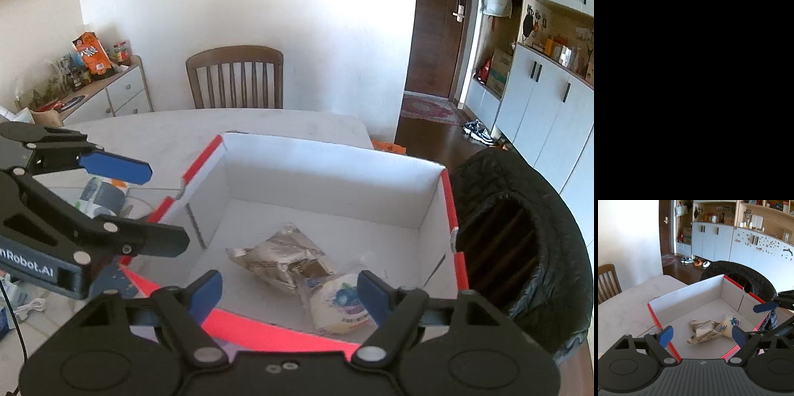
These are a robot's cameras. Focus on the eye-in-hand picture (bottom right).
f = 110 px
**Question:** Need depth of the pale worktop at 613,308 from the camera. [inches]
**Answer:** 15 inches

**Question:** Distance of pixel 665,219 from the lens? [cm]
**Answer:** 231 centimeters

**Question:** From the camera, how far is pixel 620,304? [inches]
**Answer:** 16 inches

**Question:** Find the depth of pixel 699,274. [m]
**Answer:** 2.15 meters

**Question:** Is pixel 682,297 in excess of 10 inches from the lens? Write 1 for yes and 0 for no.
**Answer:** 1

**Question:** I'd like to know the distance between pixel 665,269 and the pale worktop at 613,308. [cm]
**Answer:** 205 centimeters

